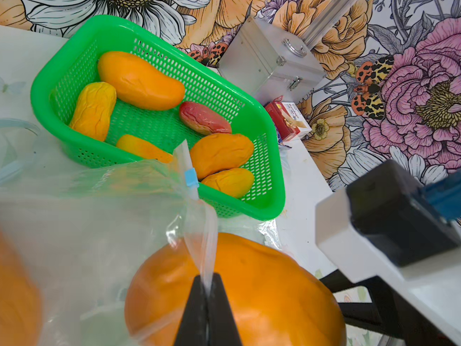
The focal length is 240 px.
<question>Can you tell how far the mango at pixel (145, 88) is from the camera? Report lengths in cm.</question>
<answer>40.9 cm.</answer>
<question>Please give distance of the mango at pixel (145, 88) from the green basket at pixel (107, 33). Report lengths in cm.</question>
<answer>9.6 cm.</answer>
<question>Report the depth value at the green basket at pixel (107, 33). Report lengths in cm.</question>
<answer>38.5 cm.</answer>
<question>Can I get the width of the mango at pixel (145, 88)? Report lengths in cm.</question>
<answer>7.6 cm.</answer>
